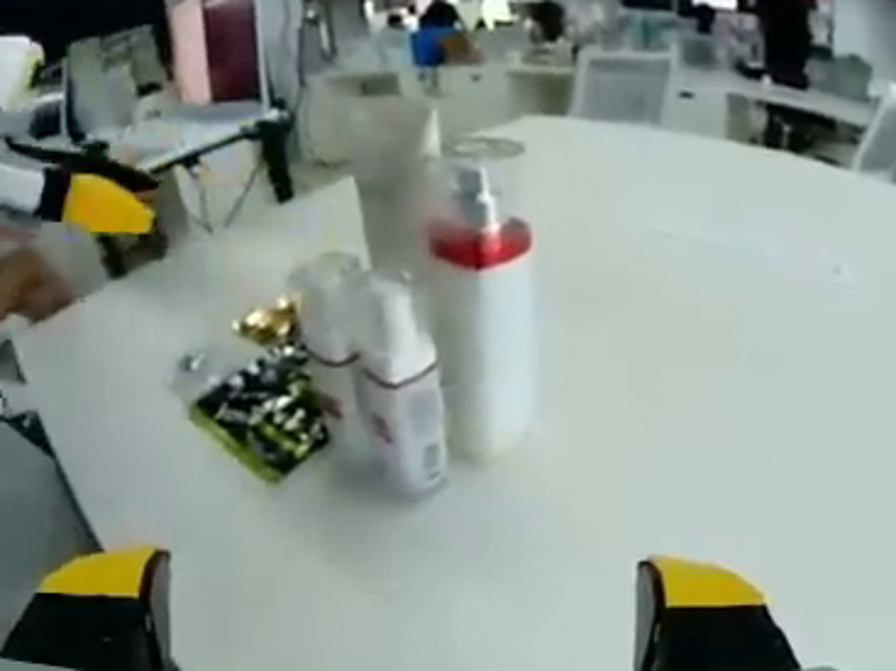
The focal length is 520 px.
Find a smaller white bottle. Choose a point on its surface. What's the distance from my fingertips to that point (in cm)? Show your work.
Where the fingertips would meet: at (425, 528), depth ≈ 12.8 cm
Smaller white bottle: at (399, 372), depth ≈ 21.1 cm
Forward = object depth − fingertip depth = 21.1 − 12.8 = 8.3 cm
Right of the fingertips ≈ -0.5 cm
Down from the fingertips ≈ -3.3 cm
Distance = √(forward² + right² + down²) = √(8.3² + (-0.5)² + (-3.3)²) = 8.9 cm
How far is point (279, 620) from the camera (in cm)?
20.0
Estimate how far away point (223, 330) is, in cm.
43.6
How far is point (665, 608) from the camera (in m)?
0.08
